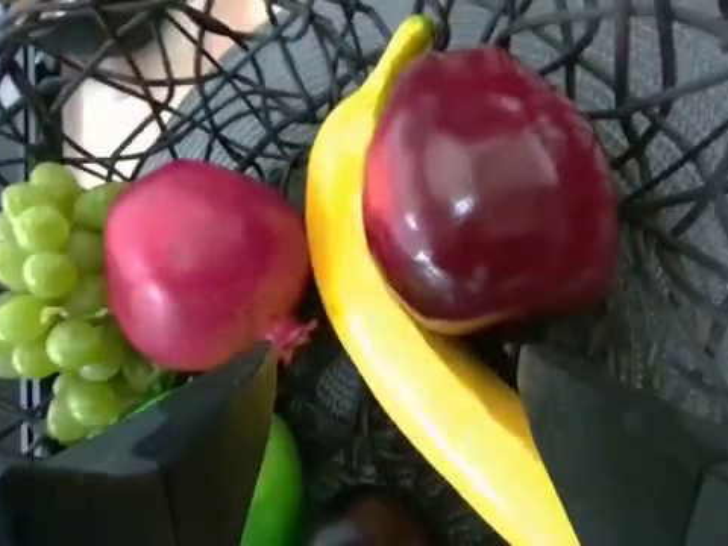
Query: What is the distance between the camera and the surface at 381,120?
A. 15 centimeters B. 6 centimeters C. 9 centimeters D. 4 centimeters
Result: A.
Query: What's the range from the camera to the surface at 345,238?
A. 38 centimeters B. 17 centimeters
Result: B.
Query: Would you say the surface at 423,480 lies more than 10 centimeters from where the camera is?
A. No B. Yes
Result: B.
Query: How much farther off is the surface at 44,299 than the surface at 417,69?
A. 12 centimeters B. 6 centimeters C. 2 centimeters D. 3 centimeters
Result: D.
